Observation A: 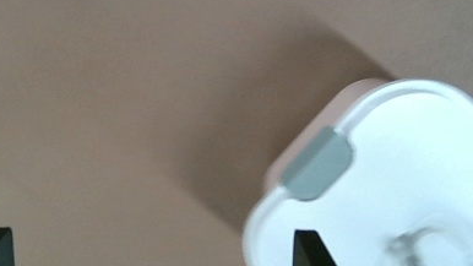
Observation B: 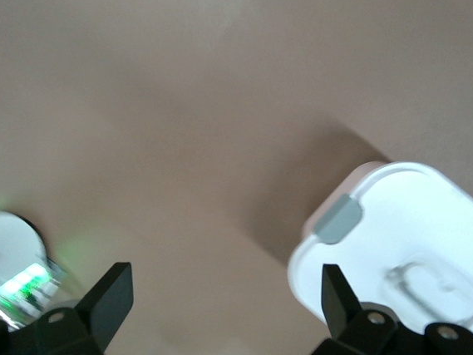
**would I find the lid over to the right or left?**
Right.

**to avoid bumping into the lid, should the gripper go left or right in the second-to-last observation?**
Left.

